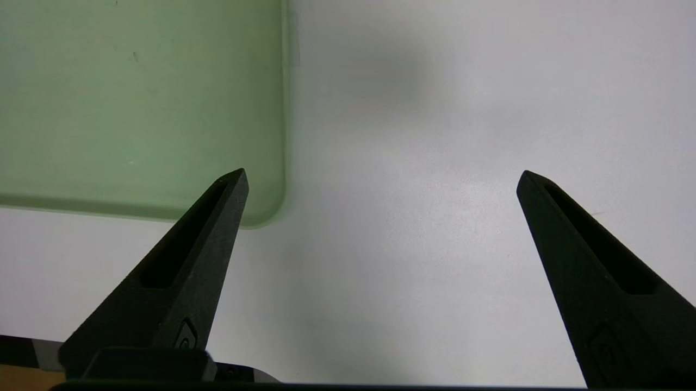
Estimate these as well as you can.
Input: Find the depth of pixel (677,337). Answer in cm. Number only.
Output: 6.1
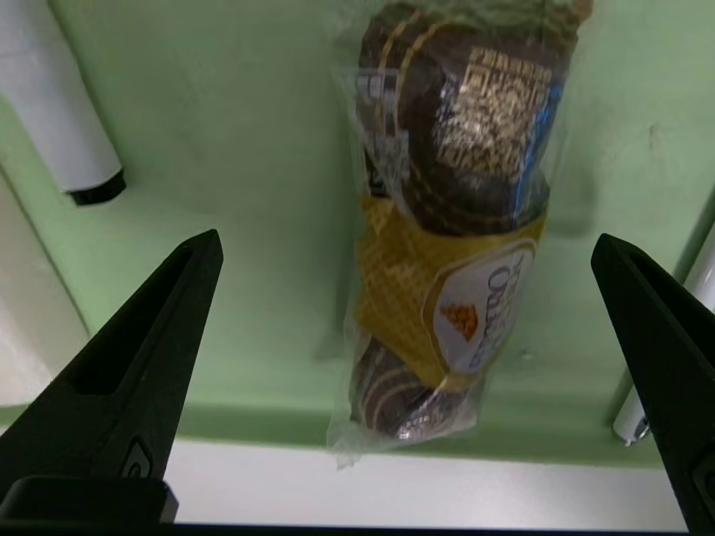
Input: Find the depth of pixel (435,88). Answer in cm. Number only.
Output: 8.4
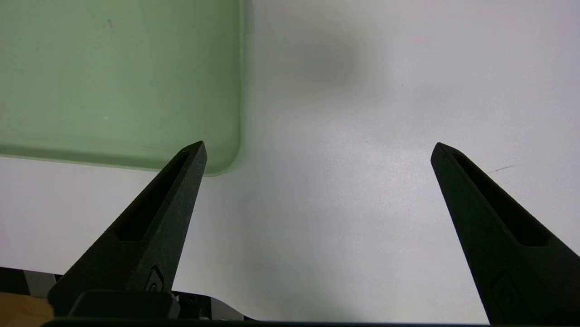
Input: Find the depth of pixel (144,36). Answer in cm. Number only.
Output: 22.5
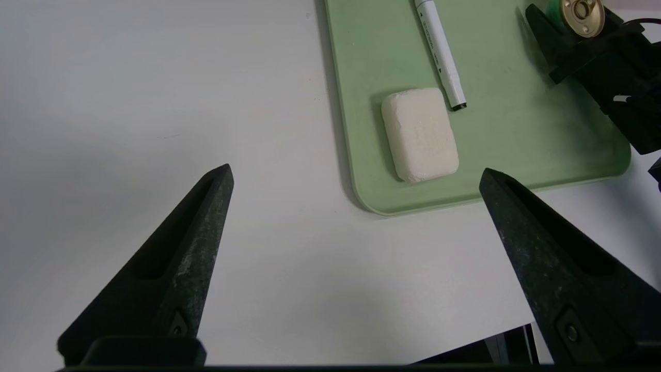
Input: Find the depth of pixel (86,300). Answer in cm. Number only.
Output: 24.3
